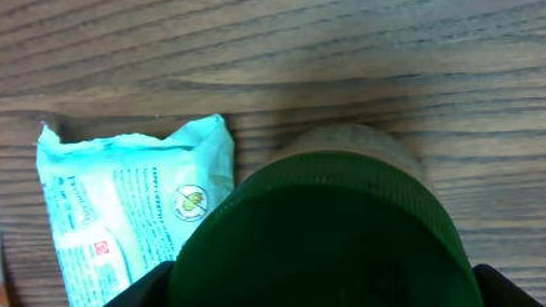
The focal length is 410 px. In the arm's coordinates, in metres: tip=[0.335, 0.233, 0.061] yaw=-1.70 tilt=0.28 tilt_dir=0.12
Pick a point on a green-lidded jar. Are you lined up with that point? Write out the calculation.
Green-lidded jar: at (322, 276)
Going straight down, the gripper lands at: (330, 285)
Offset right in the picture ≈ 0.000 m
Offset up in the picture ≈ 0.011 m
Picture right, in the arm's axes = (cos(yaw), sin(yaw)) = (cos(-1.70), sin(-1.70)) = (-0.129, -0.992)
Picture up, in the arm's axes = (-sin(yaw), cos(yaw)) = (0.992, -0.129)
Move = offset right × picture right + offset up × picture up = 0.000 × (-0.129, -0.992) + 0.011 × (0.992, -0.129) = (0.011, -0.001) m
Goal = tip + move = (0.335, 0.233) + (0.011, -0.001) = (0.346, 0.232) m
Length of the move = √(0.011² + (-0.001)²) = 0.011 m
Lined up (within 0.02 m)? 0.011 < 0.02, so yes
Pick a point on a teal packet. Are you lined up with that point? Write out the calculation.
Teal packet: at (136, 186)
Going straight down, the gripper lands at: (330, 285)
Offset right in the picture ≈ -0.072 m
Offset up in the picture ≈ 0.010 m
Picture right, in the arm's axes = (cos(yaw), sin(yaw)) = (cos(-1.70), sin(-1.70)) = (-0.129, -0.992)
Picture up, in the arm's axes = (-sin(yaw), cos(yaw)) = (0.992, -0.129)
Move = offset right × picture right + offset up × picture up = -0.072 × (-0.129, -0.992) + 0.010 × (0.992, -0.129) = (0.019, 0.070) m
Goal = tip + move = (0.335, 0.233) + (0.019, 0.070) = (0.354, 0.303) m
Length of the move = √(0.019² + 0.070²) = 0.073 m
Lined up (within 0.02 m)? 0.073 ≥ 0.02, so no
